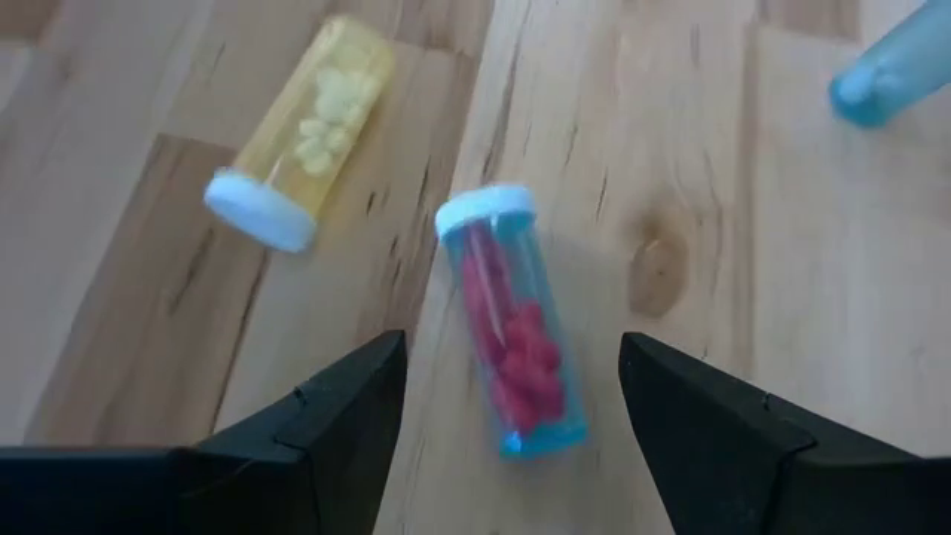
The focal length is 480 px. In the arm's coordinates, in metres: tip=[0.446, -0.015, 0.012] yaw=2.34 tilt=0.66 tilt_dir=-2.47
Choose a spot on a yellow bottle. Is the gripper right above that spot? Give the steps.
Yellow bottle: pixel (265, 193)
Spot straight below the gripper: (518, 359)
Error right in the picture: about -0.061 m
Error up in the picture: about 0.037 m
Picture right, in the arm's axes = (cos(yaw), sin(yaw)) = (cos(2.34), sin(2.34)) = (-0.696, 0.718)
Picture up, in the arm's axes = (-sin(yaw), cos(yaw)) = (-0.718, -0.696)
Move = error right * picture right + error up * picture up = -0.061 * (-0.696, 0.718) + 0.037 * (-0.718, -0.696) = (0.016, -0.070) m
Goal = tip + move = (0.446, -0.015) + (0.016, -0.070) = (0.462, -0.085) m
Length of the move = sqrt(0.016^2 + (-0.070)^2) = 0.072 m
Lined up (within 0.02 m)? 0.072 >= 0.02, so no
